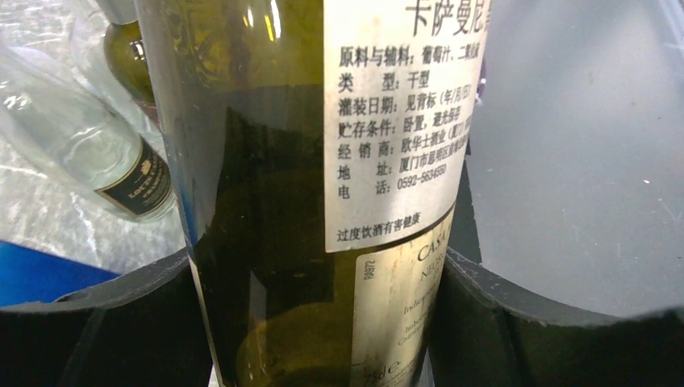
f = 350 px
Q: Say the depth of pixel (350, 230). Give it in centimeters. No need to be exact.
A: about 6 cm
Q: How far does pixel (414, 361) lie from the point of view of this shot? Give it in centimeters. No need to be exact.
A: about 10 cm
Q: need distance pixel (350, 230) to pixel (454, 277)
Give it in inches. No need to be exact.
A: about 2 in
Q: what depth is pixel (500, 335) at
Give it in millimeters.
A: about 75 mm
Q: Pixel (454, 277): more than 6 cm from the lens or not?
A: yes
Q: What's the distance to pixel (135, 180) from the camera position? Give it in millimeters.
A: about 340 mm
